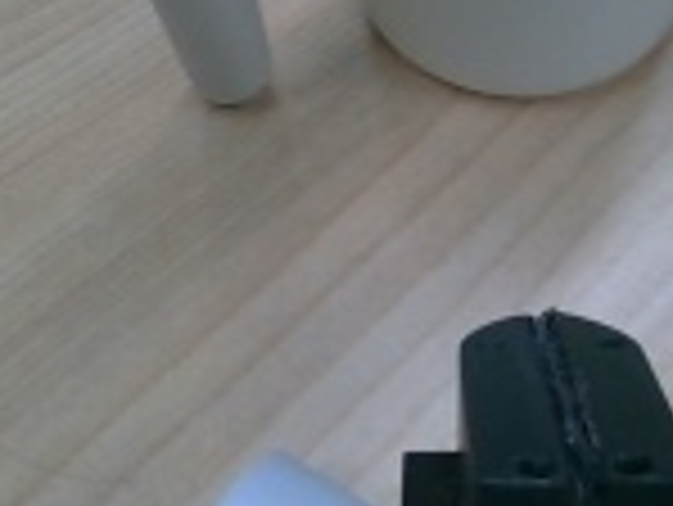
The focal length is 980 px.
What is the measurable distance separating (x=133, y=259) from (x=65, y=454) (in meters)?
0.039

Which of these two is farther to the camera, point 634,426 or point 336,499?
point 336,499

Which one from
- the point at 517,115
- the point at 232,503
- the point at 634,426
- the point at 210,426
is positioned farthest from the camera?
the point at 517,115

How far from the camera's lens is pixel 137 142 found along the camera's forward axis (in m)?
0.207

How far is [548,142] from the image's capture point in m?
0.197

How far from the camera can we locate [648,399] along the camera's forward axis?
0.086 meters

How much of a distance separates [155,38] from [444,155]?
6.9 centimetres

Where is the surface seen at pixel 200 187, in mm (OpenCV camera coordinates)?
(-26, -13, 201)

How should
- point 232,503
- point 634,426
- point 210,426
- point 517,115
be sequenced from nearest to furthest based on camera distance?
point 634,426 < point 232,503 < point 210,426 < point 517,115

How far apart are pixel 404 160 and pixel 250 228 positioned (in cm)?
3.3

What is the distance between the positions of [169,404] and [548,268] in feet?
0.244

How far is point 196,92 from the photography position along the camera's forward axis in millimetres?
212

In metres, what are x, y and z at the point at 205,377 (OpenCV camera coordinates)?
(-0.023, 0.023, 0.181)

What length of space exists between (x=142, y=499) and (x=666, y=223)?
0.360 feet

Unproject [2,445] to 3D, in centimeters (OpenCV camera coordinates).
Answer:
(-5.9, 3.5, 17.9)

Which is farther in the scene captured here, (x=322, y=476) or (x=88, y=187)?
(x=88, y=187)

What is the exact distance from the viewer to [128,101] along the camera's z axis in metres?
0.212

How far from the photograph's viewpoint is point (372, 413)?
17.4 centimetres

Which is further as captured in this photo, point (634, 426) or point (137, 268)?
point (137, 268)

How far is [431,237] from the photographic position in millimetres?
190

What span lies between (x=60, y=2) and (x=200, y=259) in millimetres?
74

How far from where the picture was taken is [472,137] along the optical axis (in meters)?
0.199

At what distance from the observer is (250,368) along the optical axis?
181mm
